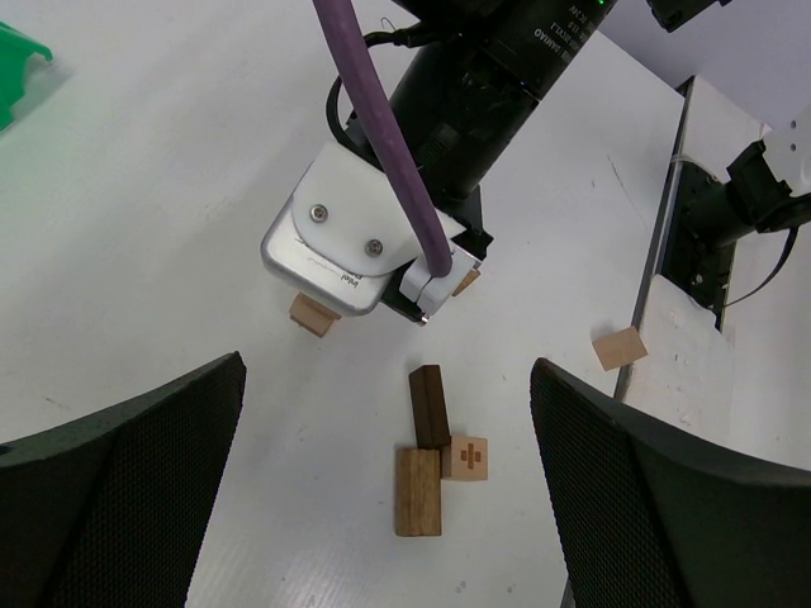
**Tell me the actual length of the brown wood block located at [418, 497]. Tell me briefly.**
close to 0.058 m

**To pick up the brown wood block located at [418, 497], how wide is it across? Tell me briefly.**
Close to 0.032 m.

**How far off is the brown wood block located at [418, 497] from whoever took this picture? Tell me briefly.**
About 0.350 m from the camera.

